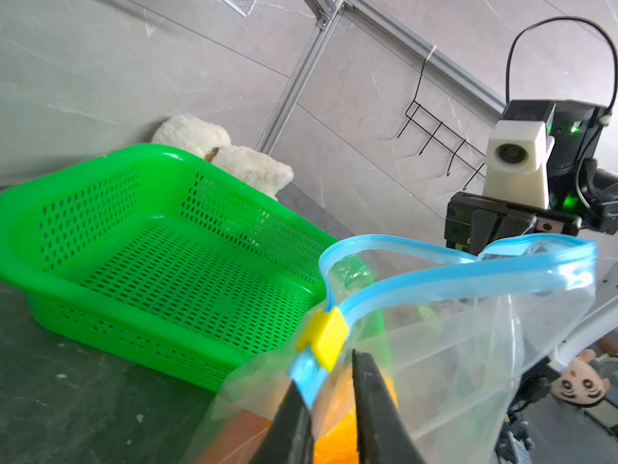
Point [143, 246] is how far from the camera?
a) 3.7 inches
b) 14.6 inches
c) 7.4 inches
d) 28.7 inches
Answer: b
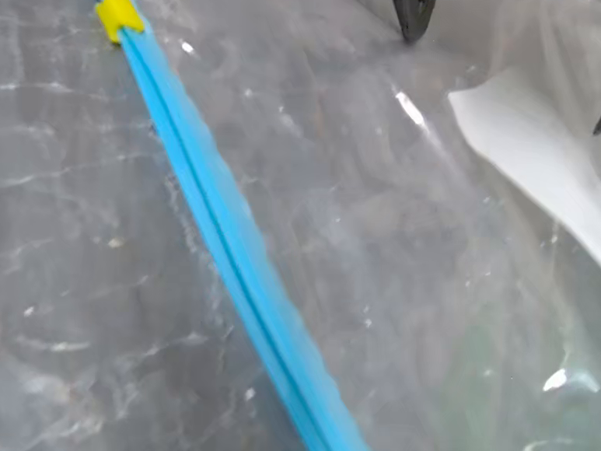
The yellow slider seen at [118, 15] is how far from the camera?
a) 10.4 inches
b) 6.8 inches
Answer: b
